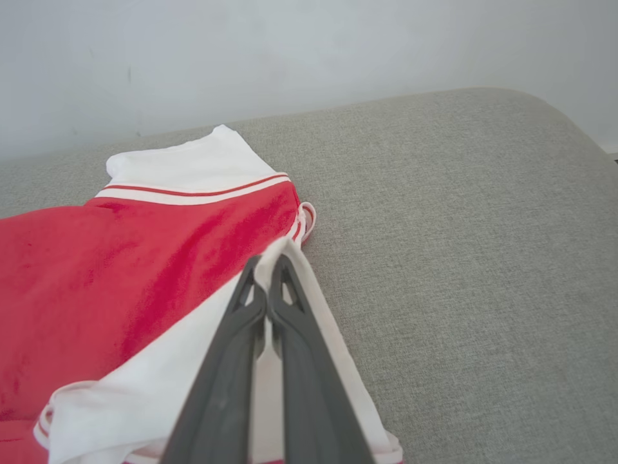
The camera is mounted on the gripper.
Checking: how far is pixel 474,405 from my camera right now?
approximately 165 millimeters
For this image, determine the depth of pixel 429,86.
approximately 490 millimeters
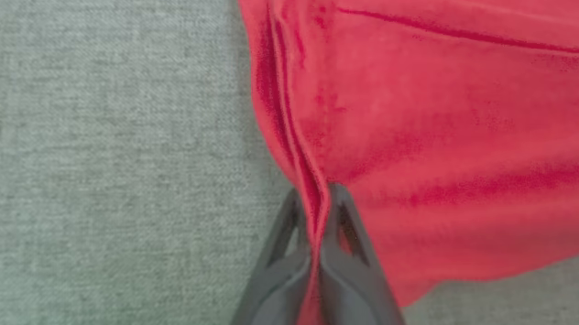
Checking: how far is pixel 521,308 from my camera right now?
approximately 117 millimeters
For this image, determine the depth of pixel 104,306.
approximately 108 millimeters
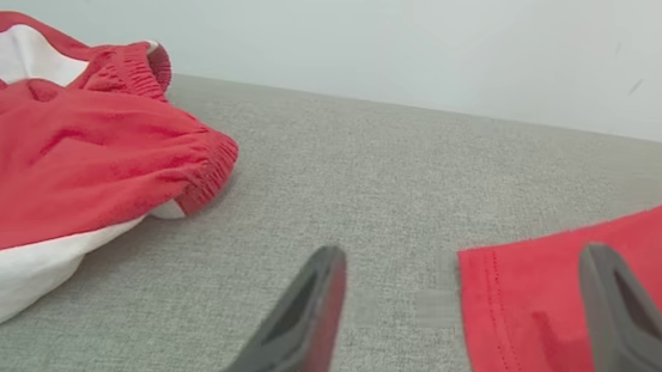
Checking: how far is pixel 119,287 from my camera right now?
approximately 253 millimeters
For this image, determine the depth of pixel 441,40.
approximately 605 millimeters
